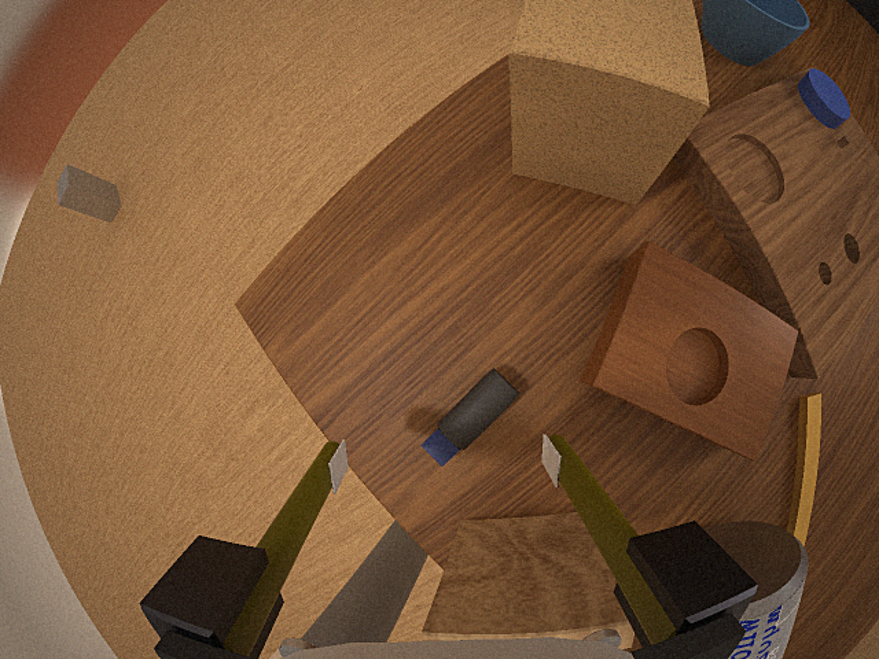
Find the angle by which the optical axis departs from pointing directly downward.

11°

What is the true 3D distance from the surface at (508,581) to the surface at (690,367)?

11.0 cm

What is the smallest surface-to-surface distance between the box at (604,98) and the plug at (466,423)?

9.3 cm

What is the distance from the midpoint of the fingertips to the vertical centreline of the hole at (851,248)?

24.1 cm

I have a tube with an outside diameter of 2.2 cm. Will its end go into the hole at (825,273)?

no

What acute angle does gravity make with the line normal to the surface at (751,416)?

0°

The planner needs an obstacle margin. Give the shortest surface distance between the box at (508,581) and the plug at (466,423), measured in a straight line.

3.2 cm

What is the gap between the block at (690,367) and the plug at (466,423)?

2.8 cm

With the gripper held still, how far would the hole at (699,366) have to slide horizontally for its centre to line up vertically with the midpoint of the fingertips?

10.4 cm

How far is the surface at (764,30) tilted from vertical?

10°

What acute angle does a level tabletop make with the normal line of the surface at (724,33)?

16°

